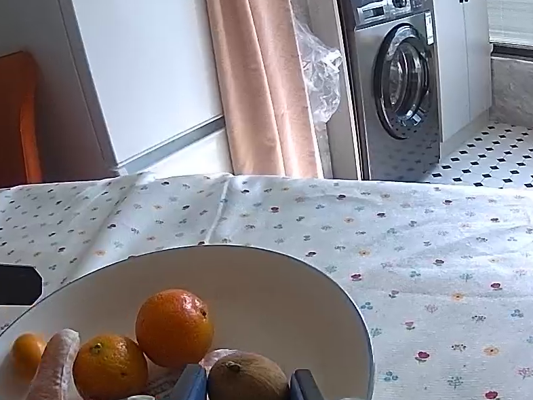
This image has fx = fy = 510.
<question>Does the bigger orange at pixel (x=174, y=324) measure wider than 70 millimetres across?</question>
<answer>no</answer>
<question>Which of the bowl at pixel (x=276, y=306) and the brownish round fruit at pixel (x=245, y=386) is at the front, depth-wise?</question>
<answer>Should be the brownish round fruit.</answer>
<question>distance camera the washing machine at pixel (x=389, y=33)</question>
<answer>The depth is 161.0 centimetres.</answer>
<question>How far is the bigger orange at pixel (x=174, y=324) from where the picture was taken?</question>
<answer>24.9 centimetres from the camera.</answer>
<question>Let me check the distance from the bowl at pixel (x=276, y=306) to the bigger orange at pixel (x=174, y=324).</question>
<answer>Roughly 5.6 centimetres.</answer>
